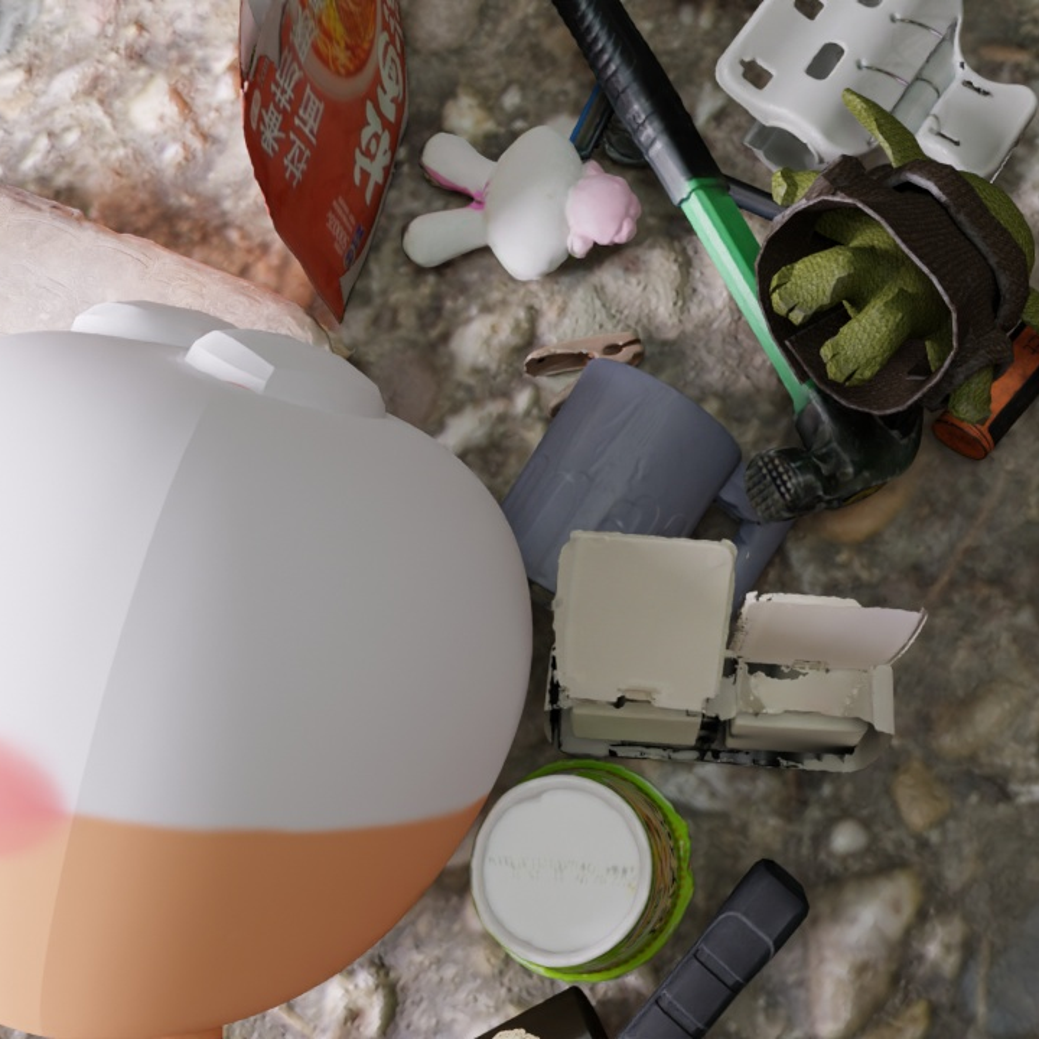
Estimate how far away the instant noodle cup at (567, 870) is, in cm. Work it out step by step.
Edges: (470, 873), (692, 873)
Actual span ≈ 9.2 cm
Span in pixels = 692 - 470 = 222 px
Focal length ≈ 1320 px
Distance from the camera = focal length * actual span / span in pixels = 1320 * 9.2 / 222 = 54.7 cm
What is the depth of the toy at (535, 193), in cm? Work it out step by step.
Edges: (408, 225), (637, 223)
Actual span ≈ 11.5 cm
Span in pixels = sqrt((637 - 408)^2 + (225 - 223)^2) = 229 px
Distance from the camera = focal length * actual span / span in pixels = 1320 * 11.5 / 229 = 66.3 cm
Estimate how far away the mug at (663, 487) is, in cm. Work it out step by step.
Edges: (538, 445), (758, 578)
Actual span ≈ 11.8 cm
Span in pixels = sqrt((758 - 538)^2 + (578 - 445)^2) = 257 px
Distance from the camera = focal length * actual span / span in pixels = 1320 * 11.8 / 257 = 60.6 cm
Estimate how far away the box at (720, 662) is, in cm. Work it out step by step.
Edges: (554, 597), (923, 626)
Actual span ≈ 14.8 cm
Span in pixels = sqrt((923 - 554)^2 + (626 - 597)^2) = 370 px
Distance from the camera = focal length * actual span / span in pixels = 1320 * 14.8 / 370 = 52.8 cm
